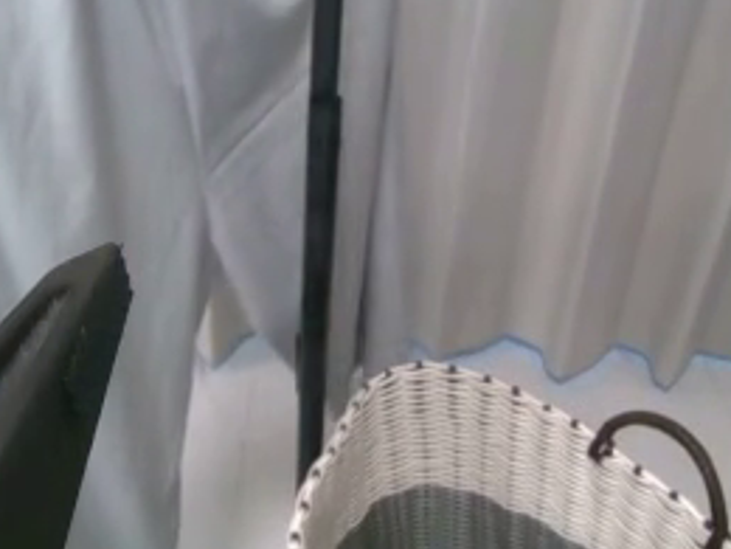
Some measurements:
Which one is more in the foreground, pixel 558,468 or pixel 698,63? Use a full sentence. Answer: When pixel 558,468 and pixel 698,63 are compared by distance to the camera, the closer is pixel 558,468.
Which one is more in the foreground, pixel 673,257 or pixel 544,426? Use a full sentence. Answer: When pixel 673,257 and pixel 544,426 are compared by distance to the camera, the closer is pixel 544,426.
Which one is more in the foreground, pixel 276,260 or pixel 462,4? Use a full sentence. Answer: When pixel 276,260 and pixel 462,4 are compared by distance to the camera, the closer is pixel 276,260.
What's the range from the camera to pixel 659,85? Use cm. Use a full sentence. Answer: Seen from the camera, pixel 659,85 lies at a depth of 136 centimetres.
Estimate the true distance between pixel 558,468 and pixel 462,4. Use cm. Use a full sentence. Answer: Measured point to point, pixel 558,468 and pixel 462,4 are 69 centimetres apart.
